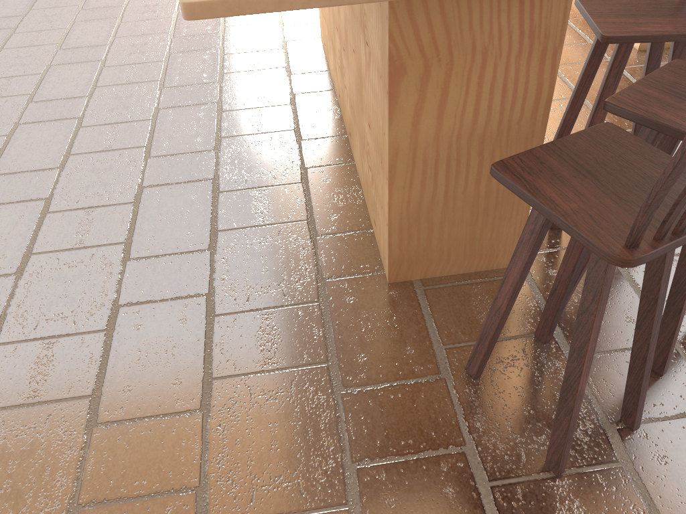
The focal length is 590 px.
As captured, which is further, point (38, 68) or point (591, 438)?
point (38, 68)

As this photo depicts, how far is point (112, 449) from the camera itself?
188 cm

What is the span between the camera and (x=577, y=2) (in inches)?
87.6

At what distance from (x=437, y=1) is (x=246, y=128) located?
1862 millimetres

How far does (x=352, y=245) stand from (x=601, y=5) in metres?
1.32

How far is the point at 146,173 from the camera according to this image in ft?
10.0

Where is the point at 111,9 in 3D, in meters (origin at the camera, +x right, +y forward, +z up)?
(-1.91, 4.90, 2.05)

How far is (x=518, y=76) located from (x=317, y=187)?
126cm

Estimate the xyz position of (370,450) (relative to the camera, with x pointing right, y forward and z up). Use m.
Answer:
(0.08, 1.84, -0.60)

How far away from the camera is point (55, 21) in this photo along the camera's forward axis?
4.75m

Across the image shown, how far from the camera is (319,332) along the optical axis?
2202 mm

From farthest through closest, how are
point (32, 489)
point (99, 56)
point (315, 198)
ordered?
point (99, 56)
point (315, 198)
point (32, 489)

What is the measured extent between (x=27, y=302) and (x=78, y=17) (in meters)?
3.31

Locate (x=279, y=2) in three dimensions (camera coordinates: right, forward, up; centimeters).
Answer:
(-13, 127, 54)

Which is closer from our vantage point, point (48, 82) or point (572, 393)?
point (572, 393)

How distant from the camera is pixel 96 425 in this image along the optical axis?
1.95m

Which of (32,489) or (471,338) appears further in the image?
(471,338)

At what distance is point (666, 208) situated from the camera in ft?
4.24

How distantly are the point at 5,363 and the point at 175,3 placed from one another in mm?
3713

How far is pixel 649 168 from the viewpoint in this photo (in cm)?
141

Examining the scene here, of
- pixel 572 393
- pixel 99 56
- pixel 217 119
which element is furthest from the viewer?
pixel 99 56

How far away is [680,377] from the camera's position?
1975 millimetres

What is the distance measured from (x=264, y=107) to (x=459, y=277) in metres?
1.76
